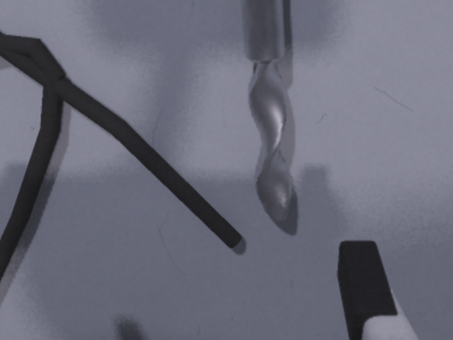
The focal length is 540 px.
Question: Report the distance the drill bit lies ahead of the fingertips along the gripper's heading. Measure in centimeters. Roughly is fine. Return JSON.
Answer: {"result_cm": 5}

Question: what's the in-plane offset to the drill bit from the tool tip's line
Measure in centimeters. Roughly is fine. Return JSON. Positive means right and down.
Answer: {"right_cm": 3, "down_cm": -4}

Question: Gripper aimed at the spot at pixel (193,202), within 0.9 cm? Return JSON.
Answer: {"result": false}

